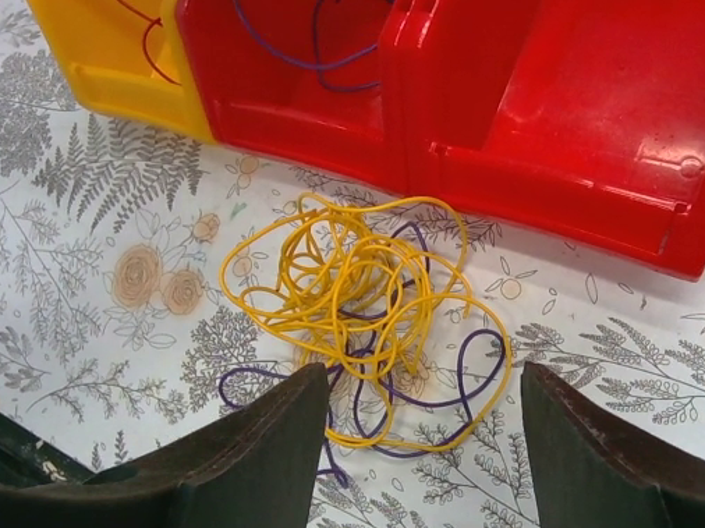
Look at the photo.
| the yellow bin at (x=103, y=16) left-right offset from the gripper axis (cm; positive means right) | -18.8 |
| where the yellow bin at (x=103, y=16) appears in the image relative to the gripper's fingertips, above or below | above |
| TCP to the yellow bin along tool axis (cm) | 25.0 |
